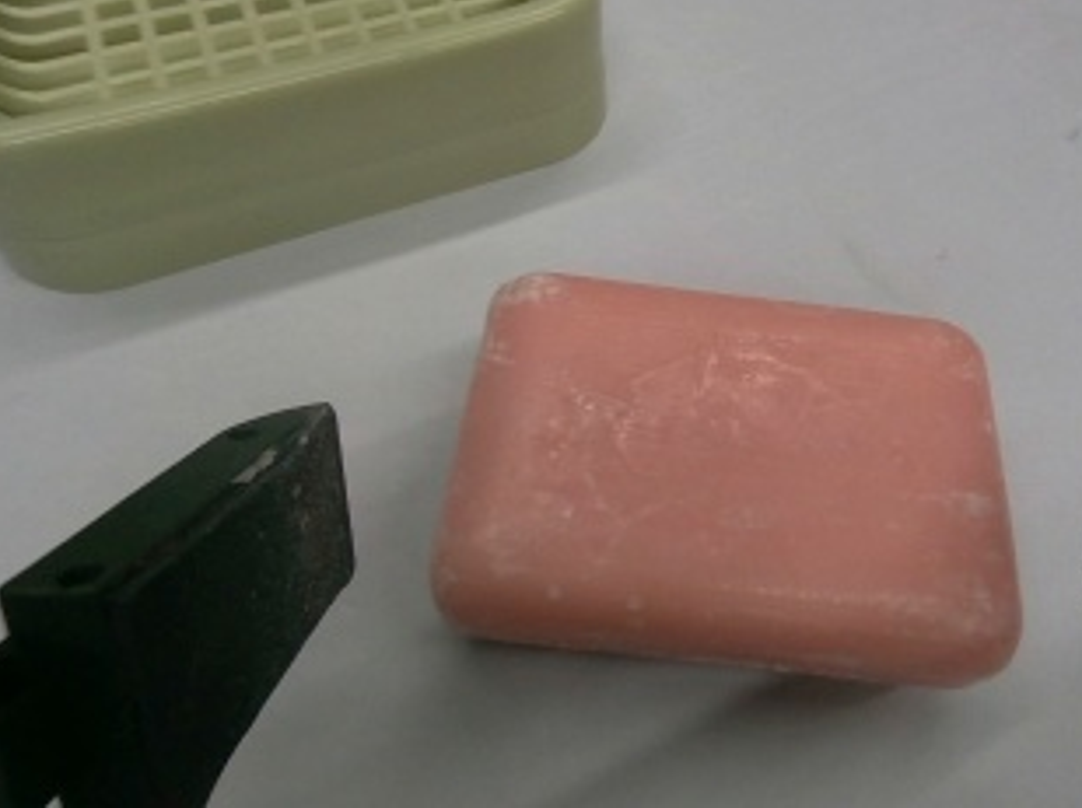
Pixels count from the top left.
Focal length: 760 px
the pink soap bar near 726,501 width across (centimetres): 5.0
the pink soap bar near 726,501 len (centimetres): 7.2
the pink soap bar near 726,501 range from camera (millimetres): 96
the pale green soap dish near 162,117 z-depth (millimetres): 120
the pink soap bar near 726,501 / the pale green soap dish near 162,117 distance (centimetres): 10.7
